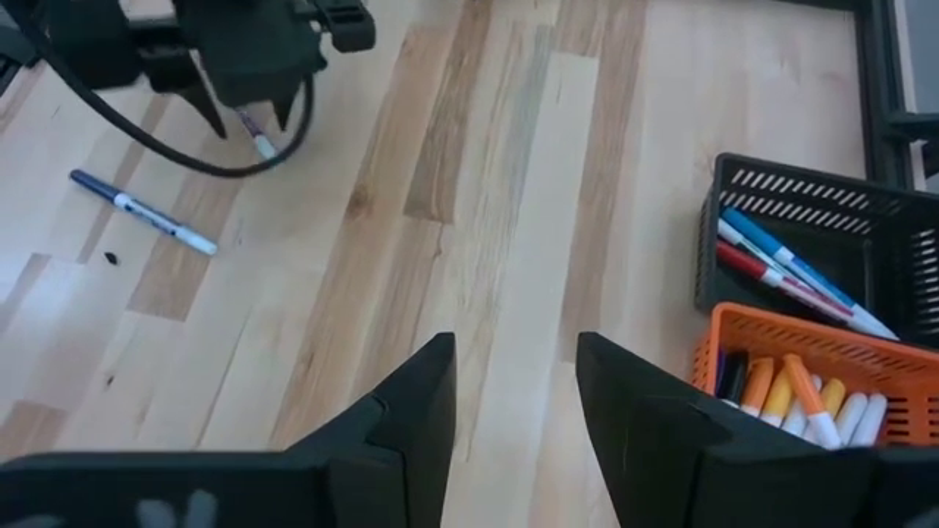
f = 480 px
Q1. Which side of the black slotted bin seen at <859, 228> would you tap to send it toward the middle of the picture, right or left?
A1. right

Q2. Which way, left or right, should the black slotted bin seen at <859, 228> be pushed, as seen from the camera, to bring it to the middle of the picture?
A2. left

